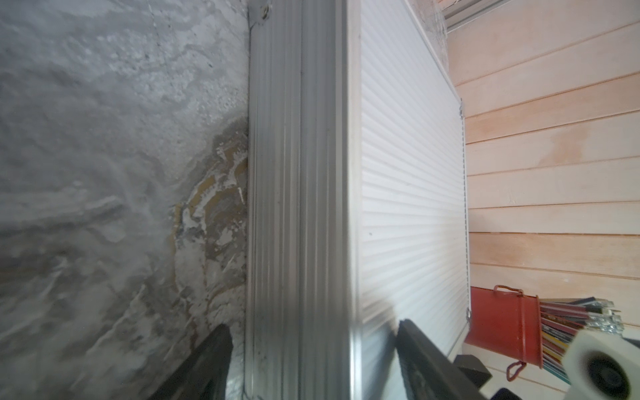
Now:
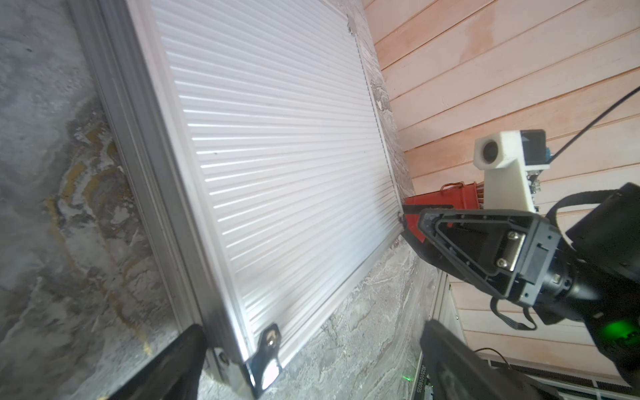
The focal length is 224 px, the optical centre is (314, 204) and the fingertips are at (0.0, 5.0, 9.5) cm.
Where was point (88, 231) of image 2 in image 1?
[196, 247]
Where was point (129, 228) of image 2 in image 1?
[228, 253]
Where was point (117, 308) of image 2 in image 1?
[192, 339]
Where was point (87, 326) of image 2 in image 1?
[162, 352]
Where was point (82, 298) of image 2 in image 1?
[168, 319]
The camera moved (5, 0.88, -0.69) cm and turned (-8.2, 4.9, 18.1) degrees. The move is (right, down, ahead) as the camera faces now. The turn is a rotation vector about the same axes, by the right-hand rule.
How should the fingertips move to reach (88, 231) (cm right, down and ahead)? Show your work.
In image 1: (196, 247)
Lens distortion: small
Corrected for the turn = (196, 247) rotated by (8.2, -4.9, -18.1) degrees = (189, 254)
Shift in x = 189 - 88 = 101 px
Pixels from centre = 189 - 314 = -125 px
Depth = (focal length * move right - pixels from centre * move ahead) / shift = (224 * 5 - (-125) * (-0.69)) / 101 = (1120 - 86.25) / 101 = 1033.75 / 101 = 10.2 cm
Right of the camera = (x - centre x) * depth / focal length = (88 - 314) * 10.2 / 224 = -10.3 cm
Down from the camera = (y - centre y) * depth / focal length = (231 - 204) * 10.2 / 224 = 1.2 cm
From the fingertips = (right, down, depth) - fingertips = (-10.3, 1.2, 10.2) - (0.0, 5.0, 9.5) = (-10.3, -3.8, 0.7) cm
Would closing now pinch that exact spot? no
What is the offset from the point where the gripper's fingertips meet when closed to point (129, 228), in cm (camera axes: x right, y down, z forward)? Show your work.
In image 1: (228, 253)
Lens distortion: small
Corrected for the turn = (228, 253) rotated by (8.2, -4.9, -18.1) degrees = (223, 249)
Shift in x = 223 - 129 = 94 px
Pixels from centre = 223 - 314 = -91 px
Depth = (focal length * move right - pixels from centre * move ahead) / shift = (224 * 5 - (-91) * (-0.69)) / 94 = (1120 - 62.79) / 94 = 1057.21 / 94 = 11.2 cm
Right of the camera = (x - centre x) * depth / focal length = (129 - 314) * 11.2 / 224 = -9.2 cm
Down from the camera = (y - centre y) * depth / focal length = (228 - 204) * 11.2 / 224 = 1.2 cm
From the fingertips = (right, down, depth) - fingertips = (-9.2, 1.2, 11.2) - (0.0, 5.0, 9.5) = (-9.2, -3.8, 1.7) cm
Would closing now pinch that exact spot? no
